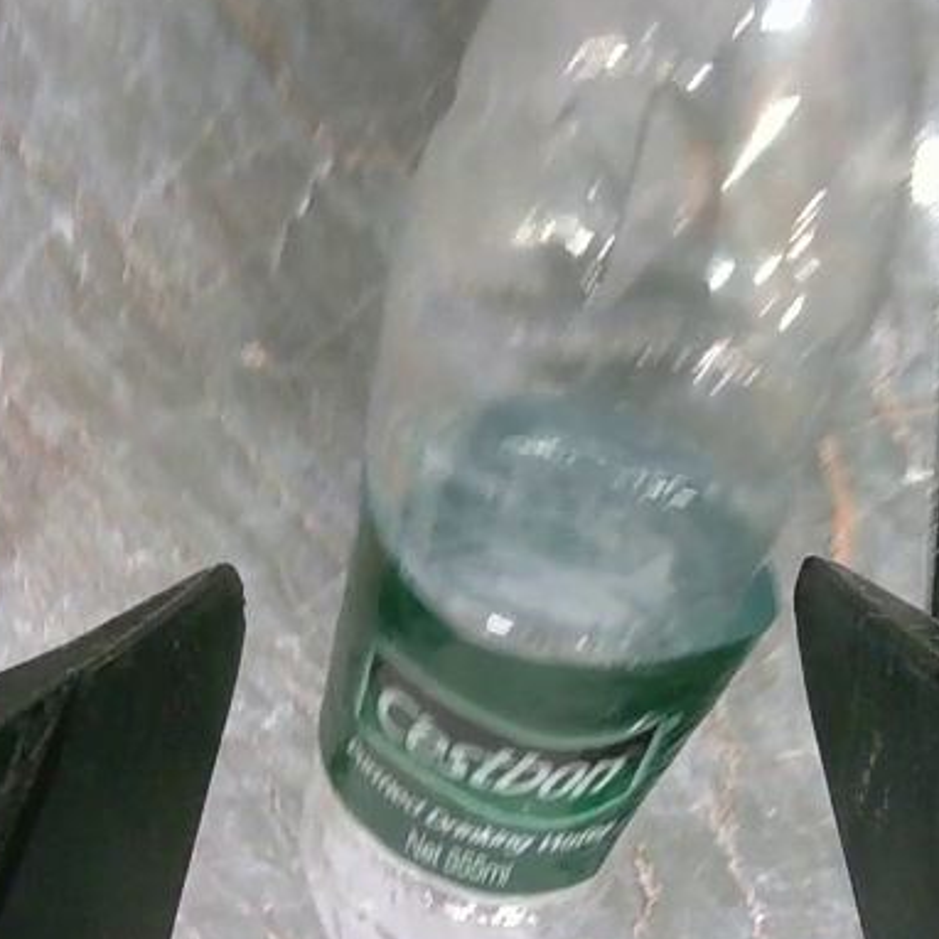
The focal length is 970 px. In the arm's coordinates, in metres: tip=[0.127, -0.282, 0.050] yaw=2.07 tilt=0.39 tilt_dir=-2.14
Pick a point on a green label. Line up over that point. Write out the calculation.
Green label: pixel (497, 768)
Going straight down, the gripper lands at: (520, 578)
Error right in the picture ≈ 0.003 m
Error up in the picture ≈ -0.009 m
Picture right, in the arm's axes = (cos(yaw), sin(yaw)) = (cos(2.07), sin(2.07)) = (-0.479, 0.878)
Picture up, in the arm's axes = (-sin(yaw), cos(yaw)) = (-0.878, -0.479)
Move = error right * picture right + error up * picture up = 0.003 * (-0.479, 0.878) + (-0.009) * (-0.878, -0.479) = (0.006, 0.007) m
Goal = tip + move = (0.127, -0.282) + (0.006, 0.007) = (0.133, -0.275) m
Distance to move = sqrt(0.006^2 + 0.007^2) = 0.009 m
Lined up already (within 0.02 m)? 0.009 < 0.02, so yes
